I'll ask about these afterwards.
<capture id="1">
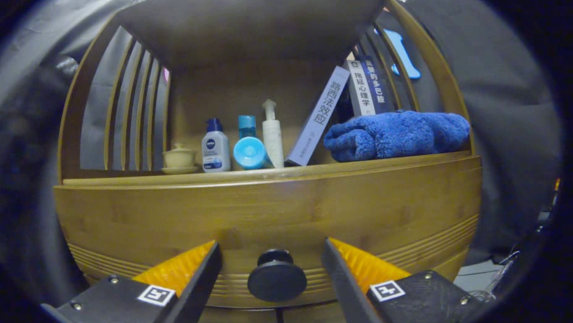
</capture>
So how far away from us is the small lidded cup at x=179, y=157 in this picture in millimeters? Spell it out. Four hundred millimetres.
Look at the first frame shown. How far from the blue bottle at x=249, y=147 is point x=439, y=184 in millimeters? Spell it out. One hundred ninety-seven millimetres.
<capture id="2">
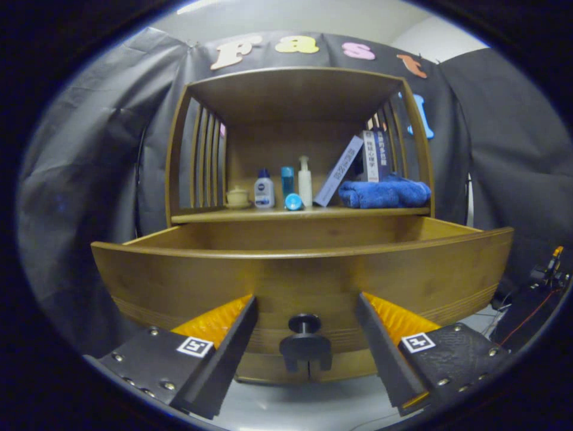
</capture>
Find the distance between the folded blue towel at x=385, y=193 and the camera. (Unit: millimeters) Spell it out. Three hundred twenty-seven millimetres.
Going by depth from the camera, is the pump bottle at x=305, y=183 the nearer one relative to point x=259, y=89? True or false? False.
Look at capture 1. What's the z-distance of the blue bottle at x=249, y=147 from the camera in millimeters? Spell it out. One hundred eighty-six millimetres.
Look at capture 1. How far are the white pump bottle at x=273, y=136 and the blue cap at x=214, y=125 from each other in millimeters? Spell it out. One hundred thirty-nine millimetres.
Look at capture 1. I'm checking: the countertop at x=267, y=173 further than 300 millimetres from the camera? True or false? False.
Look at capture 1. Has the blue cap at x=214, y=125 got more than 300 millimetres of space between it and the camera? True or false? True.
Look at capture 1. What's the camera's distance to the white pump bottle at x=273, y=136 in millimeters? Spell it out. Four hundred sixty-six millimetres.
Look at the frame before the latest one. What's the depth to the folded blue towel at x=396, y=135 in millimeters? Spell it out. One hundred seventy-eight millimetres.
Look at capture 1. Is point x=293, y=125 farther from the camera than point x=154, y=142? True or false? True.
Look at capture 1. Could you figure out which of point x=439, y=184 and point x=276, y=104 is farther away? Point x=276, y=104.
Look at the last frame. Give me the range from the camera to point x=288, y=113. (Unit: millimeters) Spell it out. Five hundred ninety-eight millimetres.
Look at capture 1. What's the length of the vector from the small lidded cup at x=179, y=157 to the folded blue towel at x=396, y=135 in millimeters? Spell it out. Four hundred ten millimetres.
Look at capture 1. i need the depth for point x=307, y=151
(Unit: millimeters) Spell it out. Three hundred fifty-five millimetres.
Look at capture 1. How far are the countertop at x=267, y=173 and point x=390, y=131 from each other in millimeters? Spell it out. One hundred twenty-nine millimetres.
